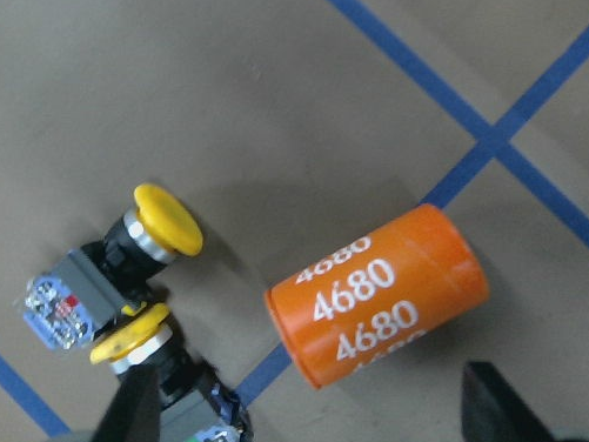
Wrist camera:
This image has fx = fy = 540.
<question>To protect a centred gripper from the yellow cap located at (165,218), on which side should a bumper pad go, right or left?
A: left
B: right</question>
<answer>A</answer>
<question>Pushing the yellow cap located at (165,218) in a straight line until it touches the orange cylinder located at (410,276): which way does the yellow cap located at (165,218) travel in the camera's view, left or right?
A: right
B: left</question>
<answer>A</answer>
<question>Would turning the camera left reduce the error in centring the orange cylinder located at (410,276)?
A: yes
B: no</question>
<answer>B</answer>
